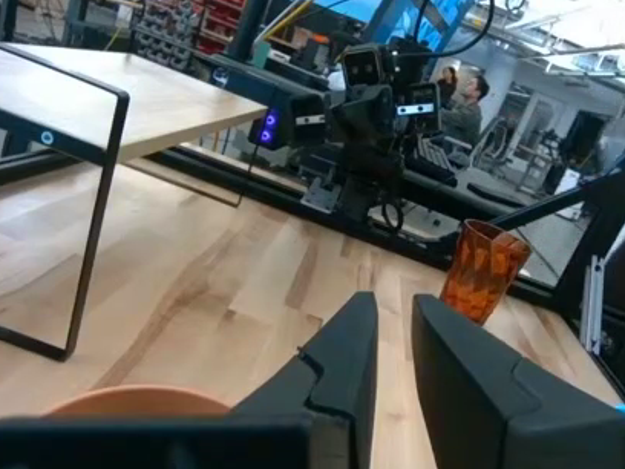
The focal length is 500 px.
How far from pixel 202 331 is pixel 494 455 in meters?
0.42

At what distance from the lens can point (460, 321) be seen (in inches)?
3.43

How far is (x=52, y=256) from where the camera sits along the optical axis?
0.47 m

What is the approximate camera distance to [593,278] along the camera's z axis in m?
0.78

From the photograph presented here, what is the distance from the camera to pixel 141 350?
406mm

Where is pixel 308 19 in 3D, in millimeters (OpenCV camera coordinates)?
(-9, -592, 1357)

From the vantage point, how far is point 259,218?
74.7 cm

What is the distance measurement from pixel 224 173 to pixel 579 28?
409.8 cm

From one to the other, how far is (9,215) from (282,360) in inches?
12.09

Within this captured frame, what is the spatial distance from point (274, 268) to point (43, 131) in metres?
0.35

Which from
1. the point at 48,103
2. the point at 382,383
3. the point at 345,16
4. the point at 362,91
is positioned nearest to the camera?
the point at 48,103

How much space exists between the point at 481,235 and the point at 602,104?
366.2 cm

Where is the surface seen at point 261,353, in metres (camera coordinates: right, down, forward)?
(-0.046, 0.108, 0.456)

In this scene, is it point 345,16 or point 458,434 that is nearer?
point 458,434

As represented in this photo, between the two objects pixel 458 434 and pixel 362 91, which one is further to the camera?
pixel 362 91

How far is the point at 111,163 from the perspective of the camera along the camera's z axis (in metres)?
0.30

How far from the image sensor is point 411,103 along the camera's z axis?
2.146 ft

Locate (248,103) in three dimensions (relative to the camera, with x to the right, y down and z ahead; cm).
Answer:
(-8.7, -18.3, 69.7)

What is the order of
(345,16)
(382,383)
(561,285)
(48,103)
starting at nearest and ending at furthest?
(48,103), (382,383), (561,285), (345,16)

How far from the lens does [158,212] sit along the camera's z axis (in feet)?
2.14

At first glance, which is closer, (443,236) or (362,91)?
(362,91)

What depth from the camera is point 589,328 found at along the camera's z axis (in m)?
0.78

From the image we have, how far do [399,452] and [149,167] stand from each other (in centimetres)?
59.3
